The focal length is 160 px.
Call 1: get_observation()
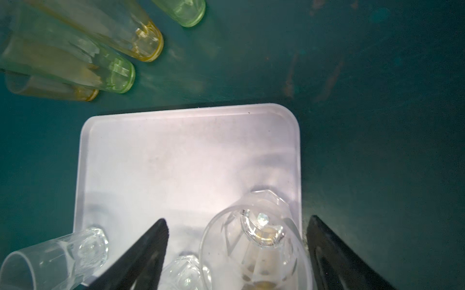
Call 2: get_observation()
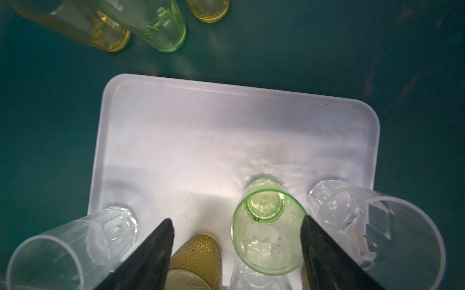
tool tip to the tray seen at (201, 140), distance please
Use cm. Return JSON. {"result_cm": 15.4}
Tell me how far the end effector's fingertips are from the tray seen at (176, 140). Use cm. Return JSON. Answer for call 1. {"result_cm": 18.5}
